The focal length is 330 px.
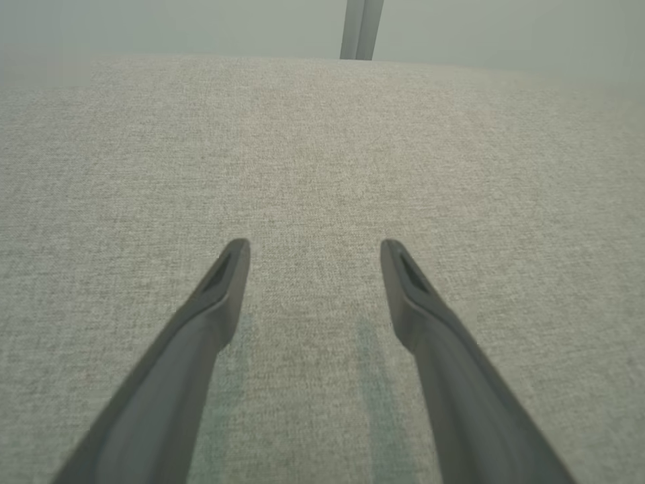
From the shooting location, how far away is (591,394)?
125 millimetres

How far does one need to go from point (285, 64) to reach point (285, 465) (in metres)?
0.31

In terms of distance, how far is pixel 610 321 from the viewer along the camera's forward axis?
5.69 inches

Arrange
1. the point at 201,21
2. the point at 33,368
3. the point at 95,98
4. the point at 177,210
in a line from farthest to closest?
the point at 201,21 → the point at 95,98 → the point at 177,210 → the point at 33,368

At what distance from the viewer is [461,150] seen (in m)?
0.21

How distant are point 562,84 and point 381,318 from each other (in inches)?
14.47

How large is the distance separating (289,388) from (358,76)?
0.898ft

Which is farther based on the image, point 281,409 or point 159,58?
point 159,58

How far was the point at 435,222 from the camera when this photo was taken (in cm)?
16.9

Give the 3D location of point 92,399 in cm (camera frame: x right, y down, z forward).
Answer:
(-7.6, 5.2, 10.3)

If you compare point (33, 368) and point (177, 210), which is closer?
point (33, 368)

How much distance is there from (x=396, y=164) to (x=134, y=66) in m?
0.24

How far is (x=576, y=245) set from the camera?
17.0 cm

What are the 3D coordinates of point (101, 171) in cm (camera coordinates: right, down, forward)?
(-12.0, -3.8, 16.8)

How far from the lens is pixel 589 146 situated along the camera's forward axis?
23.9 centimetres

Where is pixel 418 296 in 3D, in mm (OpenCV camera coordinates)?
(24, 13, 82)

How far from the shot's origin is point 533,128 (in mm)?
248

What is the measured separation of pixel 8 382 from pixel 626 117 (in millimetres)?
456

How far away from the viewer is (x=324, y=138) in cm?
20.9

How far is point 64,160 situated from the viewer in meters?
0.17

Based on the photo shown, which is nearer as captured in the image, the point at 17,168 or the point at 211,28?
the point at 17,168

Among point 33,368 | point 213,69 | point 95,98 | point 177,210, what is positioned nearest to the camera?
point 33,368
